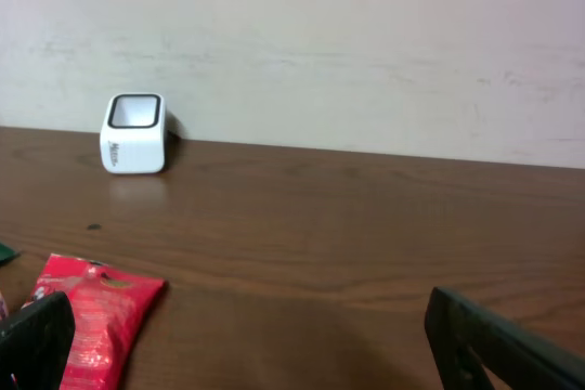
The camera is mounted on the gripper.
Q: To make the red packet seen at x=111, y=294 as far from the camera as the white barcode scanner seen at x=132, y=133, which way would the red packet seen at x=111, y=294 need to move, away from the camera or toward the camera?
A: away from the camera
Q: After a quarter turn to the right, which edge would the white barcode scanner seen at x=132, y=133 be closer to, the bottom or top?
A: top
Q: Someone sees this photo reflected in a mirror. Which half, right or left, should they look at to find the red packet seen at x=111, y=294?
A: right
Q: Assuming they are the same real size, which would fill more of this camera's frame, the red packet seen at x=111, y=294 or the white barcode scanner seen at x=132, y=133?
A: the red packet
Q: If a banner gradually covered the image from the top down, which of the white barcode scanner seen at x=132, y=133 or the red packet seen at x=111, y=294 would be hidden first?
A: the white barcode scanner
